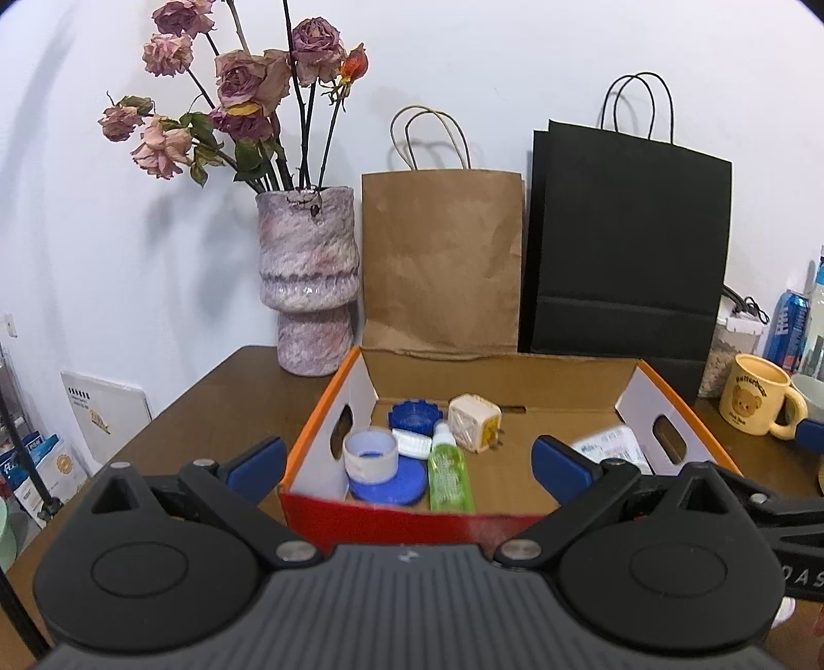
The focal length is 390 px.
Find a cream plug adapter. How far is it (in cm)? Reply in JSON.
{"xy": [474, 423], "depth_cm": 34.6}
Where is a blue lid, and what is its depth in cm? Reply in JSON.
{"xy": [397, 487], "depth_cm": 29.1}
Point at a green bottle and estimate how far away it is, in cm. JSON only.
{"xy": [451, 474], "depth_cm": 28.7}
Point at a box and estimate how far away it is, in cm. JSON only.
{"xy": [670, 397], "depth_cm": 31.7}
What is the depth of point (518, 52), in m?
0.400
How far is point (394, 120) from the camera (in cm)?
45.9
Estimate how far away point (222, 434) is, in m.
0.373
